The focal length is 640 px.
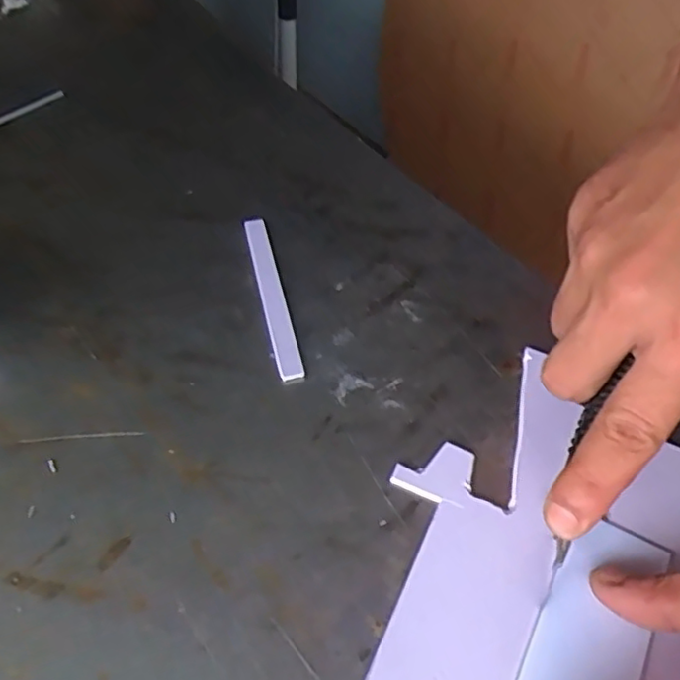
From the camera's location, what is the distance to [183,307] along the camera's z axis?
0.336 m

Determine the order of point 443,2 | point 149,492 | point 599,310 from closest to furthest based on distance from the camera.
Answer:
point 599,310 → point 149,492 → point 443,2

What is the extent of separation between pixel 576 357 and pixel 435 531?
0.092m

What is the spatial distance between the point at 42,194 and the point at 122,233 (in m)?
0.062

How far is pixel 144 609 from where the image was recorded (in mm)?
247

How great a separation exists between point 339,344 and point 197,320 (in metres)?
0.075

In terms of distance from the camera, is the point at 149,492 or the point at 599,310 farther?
the point at 149,492

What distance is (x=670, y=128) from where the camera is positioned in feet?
0.713

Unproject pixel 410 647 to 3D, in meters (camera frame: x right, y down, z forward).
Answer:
(0.026, 0.114, 0.238)

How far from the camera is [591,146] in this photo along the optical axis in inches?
42.22

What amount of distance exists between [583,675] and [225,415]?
17.6cm

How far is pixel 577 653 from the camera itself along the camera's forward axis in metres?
0.235

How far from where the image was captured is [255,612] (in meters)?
0.246

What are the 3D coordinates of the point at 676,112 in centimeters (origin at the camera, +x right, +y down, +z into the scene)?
(11.5, -7.8, 22.0)

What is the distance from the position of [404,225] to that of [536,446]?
0.152 meters

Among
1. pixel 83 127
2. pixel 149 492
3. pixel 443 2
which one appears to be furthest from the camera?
pixel 443 2

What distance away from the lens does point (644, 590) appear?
0.228 meters

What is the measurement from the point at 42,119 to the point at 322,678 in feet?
1.261

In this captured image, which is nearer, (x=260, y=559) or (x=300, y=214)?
(x=260, y=559)

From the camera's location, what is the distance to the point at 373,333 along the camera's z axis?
0.328 meters

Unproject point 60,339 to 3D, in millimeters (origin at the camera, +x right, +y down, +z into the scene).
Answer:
(-140, 0, 322)

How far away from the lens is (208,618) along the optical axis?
0.804 ft

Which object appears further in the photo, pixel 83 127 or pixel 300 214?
pixel 83 127
